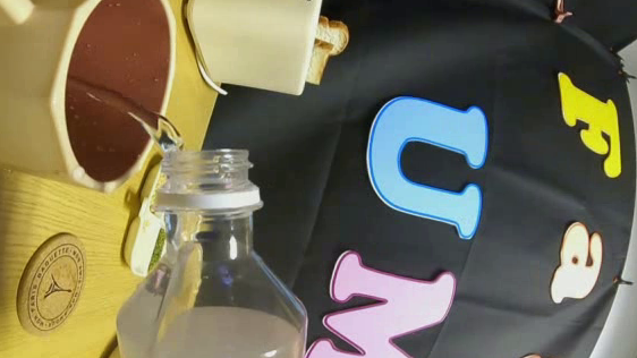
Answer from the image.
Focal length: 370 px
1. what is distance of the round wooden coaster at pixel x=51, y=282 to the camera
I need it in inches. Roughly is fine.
approximately 8 inches
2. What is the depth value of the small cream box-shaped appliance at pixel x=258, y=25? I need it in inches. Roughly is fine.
approximately 16 inches
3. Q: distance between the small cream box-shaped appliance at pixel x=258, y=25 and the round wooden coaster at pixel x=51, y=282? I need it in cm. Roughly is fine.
approximately 37 centimeters
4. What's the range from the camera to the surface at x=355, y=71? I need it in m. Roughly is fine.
approximately 0.82 meters
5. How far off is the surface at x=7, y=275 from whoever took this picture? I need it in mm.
approximately 155 millimeters
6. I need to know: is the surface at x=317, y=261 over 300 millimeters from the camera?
yes
